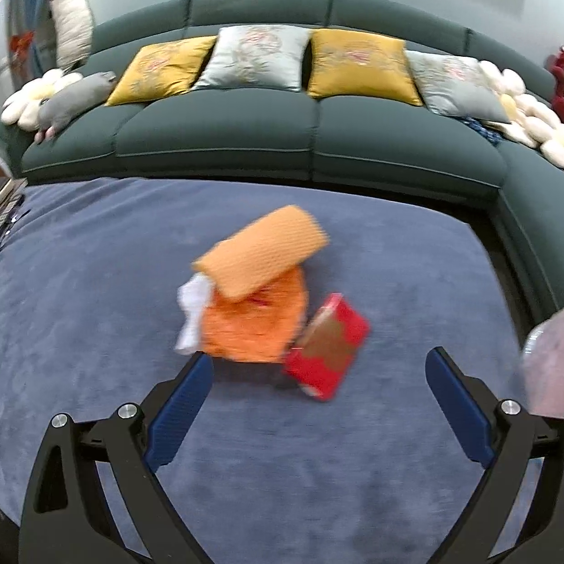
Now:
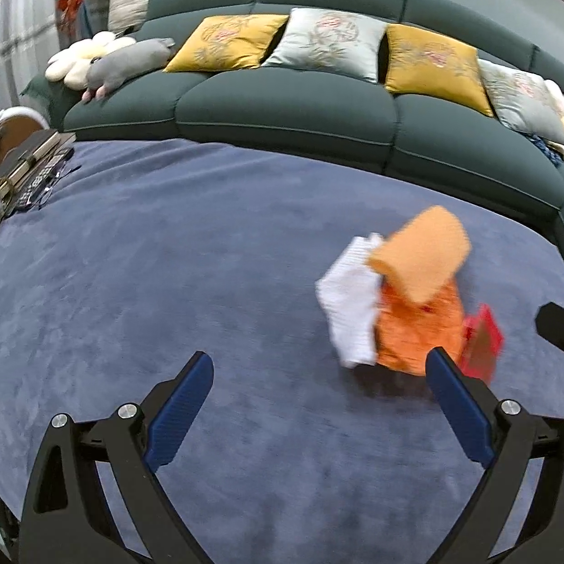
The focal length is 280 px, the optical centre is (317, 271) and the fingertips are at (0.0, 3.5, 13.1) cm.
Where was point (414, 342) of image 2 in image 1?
[239, 332]
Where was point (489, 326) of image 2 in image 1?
[341, 314]
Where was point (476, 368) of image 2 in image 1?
[313, 357]
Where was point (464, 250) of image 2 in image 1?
[313, 243]
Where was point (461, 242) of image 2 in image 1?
[309, 236]
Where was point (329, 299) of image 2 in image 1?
[189, 301]
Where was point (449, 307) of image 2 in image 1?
[290, 299]
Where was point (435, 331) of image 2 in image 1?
[271, 322]
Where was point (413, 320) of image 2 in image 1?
[242, 313]
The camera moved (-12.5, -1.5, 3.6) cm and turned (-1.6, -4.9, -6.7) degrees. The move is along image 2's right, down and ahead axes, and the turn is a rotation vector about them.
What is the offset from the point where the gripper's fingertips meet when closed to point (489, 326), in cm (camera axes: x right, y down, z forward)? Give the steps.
Match in image 1: (341, 314)
Lens distortion: too large to triangulate
Depth by eye ≈ 22.9 cm
Right of the camera ≈ 16.6 cm
Down from the camera ≈ 5.3 cm
From the fingertips = (right, down, depth) - fingertips = (16.6, 5.3, 22.9) - (0.0, 3.5, 13.1) = (16.6, 1.8, 9.8) cm
Would closing now pinch that exact spot? no
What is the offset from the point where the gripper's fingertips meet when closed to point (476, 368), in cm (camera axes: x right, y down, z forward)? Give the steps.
Match in image 1: (313, 357)
Lens distortion: too large to triangulate
Depth by eye ≈ 20.3 cm
Right of the camera ≈ 13.8 cm
Down from the camera ≈ 8.4 cm
From the fingertips = (right, down, depth) - fingertips = (13.8, 8.4, 20.3) - (0.0, 3.5, 13.1) = (13.8, 4.9, 7.2) cm
Would closing now pinch that exact spot? no
